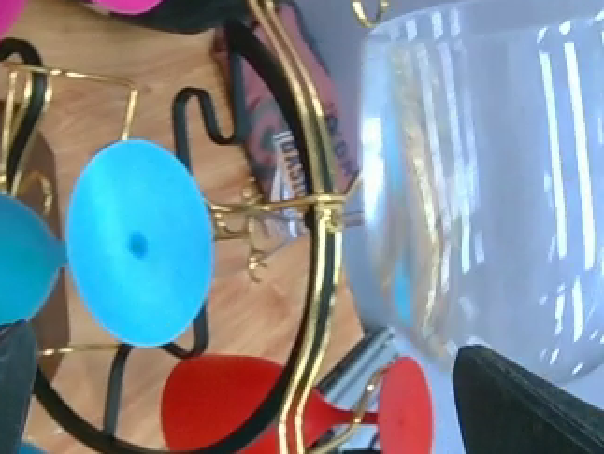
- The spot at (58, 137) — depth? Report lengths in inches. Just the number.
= 22.8
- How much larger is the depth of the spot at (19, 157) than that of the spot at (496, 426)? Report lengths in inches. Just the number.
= 14.1
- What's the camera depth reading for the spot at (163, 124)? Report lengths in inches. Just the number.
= 27.1
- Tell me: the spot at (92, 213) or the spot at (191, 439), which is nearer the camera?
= spot at (92, 213)
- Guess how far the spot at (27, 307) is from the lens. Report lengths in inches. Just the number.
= 11.8
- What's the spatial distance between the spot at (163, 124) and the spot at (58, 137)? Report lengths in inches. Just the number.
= 5.1
